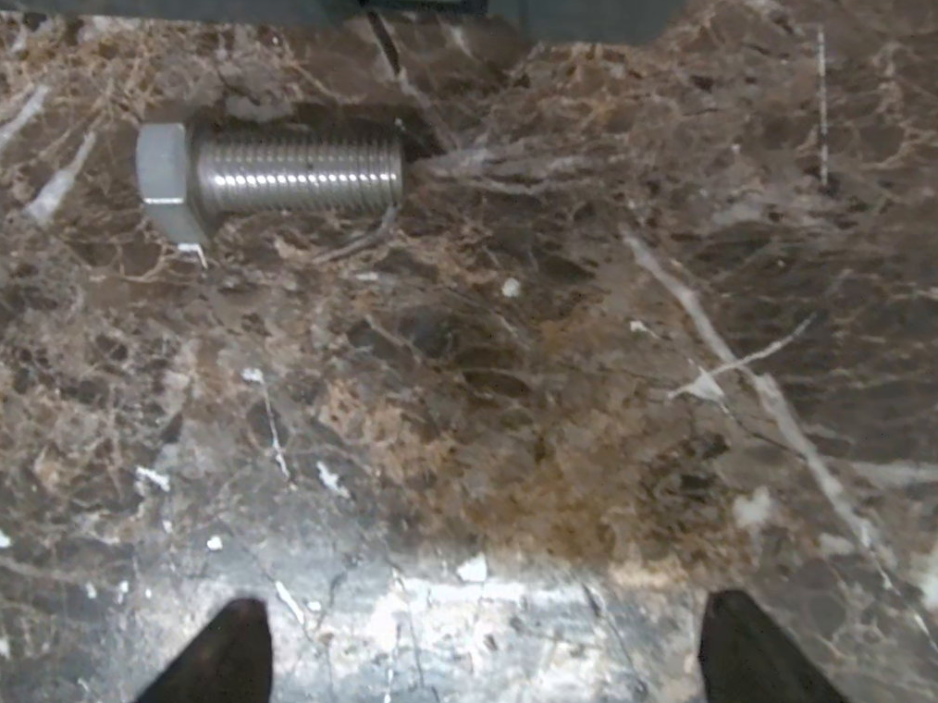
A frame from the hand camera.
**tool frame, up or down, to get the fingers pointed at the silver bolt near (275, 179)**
Up

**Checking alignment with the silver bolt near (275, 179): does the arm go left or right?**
Left

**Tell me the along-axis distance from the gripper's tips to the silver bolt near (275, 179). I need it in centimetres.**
5.7 centimetres

